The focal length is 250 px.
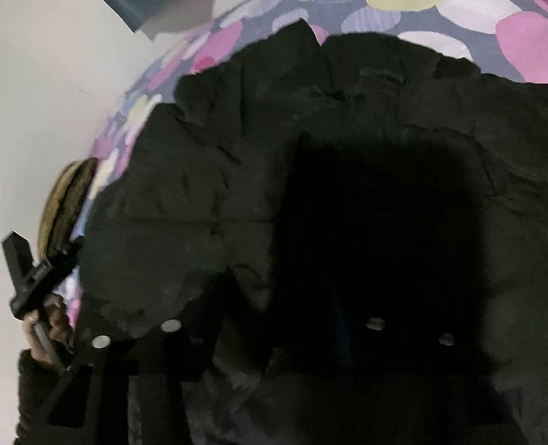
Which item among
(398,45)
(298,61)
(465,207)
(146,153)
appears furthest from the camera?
(146,153)

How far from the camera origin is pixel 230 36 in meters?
0.338

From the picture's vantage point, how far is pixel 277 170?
0.524ft

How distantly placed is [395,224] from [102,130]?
38.05 inches

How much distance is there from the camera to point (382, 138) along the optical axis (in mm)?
129

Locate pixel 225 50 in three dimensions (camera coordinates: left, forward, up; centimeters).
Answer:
(8.0, 33.2, 28.6)

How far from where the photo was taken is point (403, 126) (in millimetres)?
121

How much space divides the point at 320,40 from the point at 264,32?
0.124 meters

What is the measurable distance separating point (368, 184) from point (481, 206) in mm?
67

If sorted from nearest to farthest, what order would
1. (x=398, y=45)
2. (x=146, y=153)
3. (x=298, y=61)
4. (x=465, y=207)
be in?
1. (x=465, y=207)
2. (x=398, y=45)
3. (x=298, y=61)
4. (x=146, y=153)

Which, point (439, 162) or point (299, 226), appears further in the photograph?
point (299, 226)

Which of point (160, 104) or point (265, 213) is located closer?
point (265, 213)

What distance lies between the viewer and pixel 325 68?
0.161 m

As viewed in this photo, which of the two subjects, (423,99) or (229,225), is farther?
(229,225)

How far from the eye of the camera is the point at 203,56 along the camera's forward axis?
37.4 cm

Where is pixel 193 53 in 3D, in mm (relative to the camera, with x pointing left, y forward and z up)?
(171, 412, 357)

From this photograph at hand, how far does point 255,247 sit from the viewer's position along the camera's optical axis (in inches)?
5.74

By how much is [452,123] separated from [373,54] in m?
0.079

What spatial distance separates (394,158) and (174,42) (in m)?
0.851

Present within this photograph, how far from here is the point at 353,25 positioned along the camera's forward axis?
0.200 metres

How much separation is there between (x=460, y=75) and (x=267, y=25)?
309 millimetres

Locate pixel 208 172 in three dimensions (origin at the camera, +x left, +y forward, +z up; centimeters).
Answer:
(5.4, 19.8, 4.1)

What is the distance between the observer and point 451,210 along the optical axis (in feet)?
0.344
